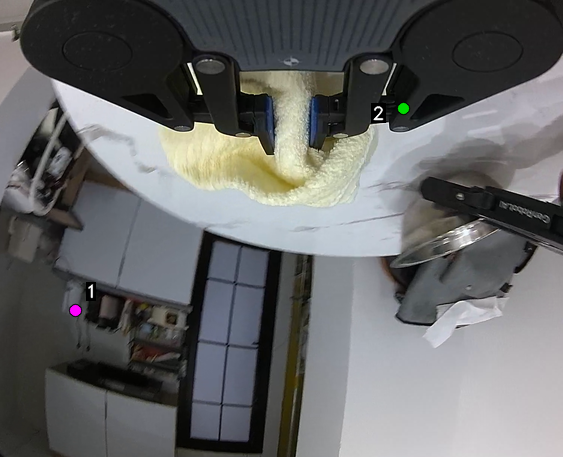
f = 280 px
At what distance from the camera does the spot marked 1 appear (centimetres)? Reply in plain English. The spot marked 1 lies at roughly 152.6 cm from the camera.
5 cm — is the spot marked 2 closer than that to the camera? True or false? False
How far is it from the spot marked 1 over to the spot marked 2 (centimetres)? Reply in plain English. The distance separating the spot marked 1 and the spot marked 2 is roughly 218.8 cm.
